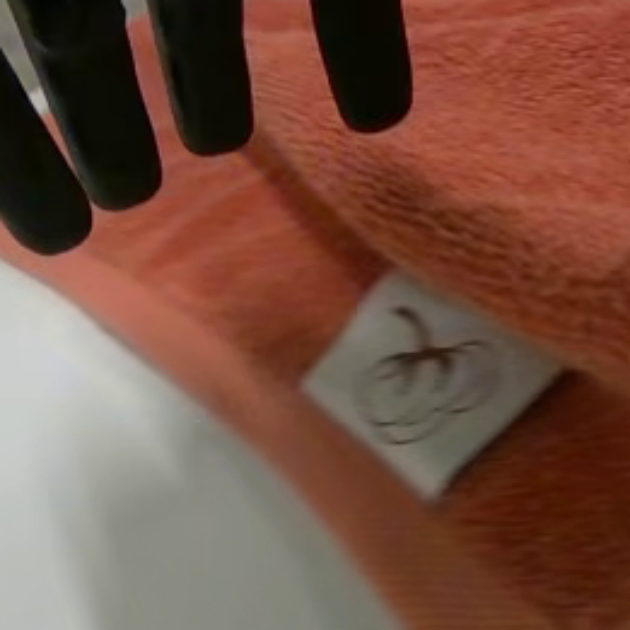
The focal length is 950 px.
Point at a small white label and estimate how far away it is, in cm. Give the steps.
Pixel: (430, 382)
Endpoints: (368, 442), (481, 314)
Size in the image = sqrt((481 - 368)^2 + (442 - 314)^2) = 171 px
True size: about 3.4 cm
Depth = focal length * true size / size in the image = 950 * 3.4 / 171 = 18.9 cm
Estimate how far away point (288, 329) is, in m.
0.224
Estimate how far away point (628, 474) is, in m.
0.150
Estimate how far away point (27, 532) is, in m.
0.218
